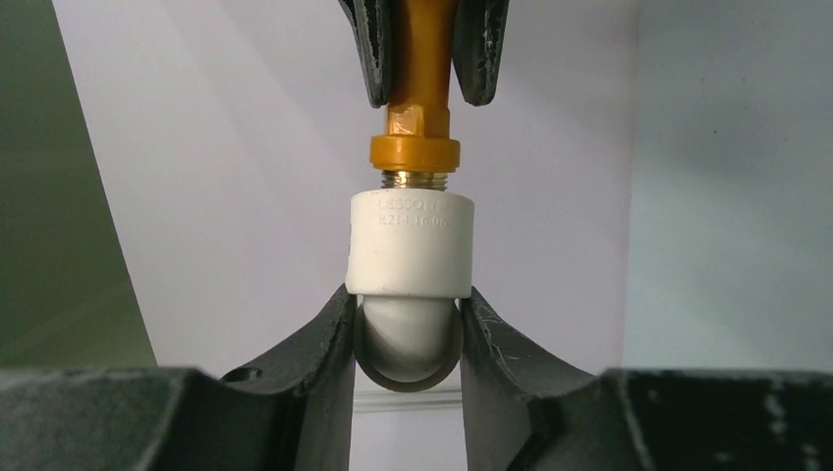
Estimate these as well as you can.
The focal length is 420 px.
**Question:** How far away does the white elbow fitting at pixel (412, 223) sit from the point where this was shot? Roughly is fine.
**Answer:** 11 cm

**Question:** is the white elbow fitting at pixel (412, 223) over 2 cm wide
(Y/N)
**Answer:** Y

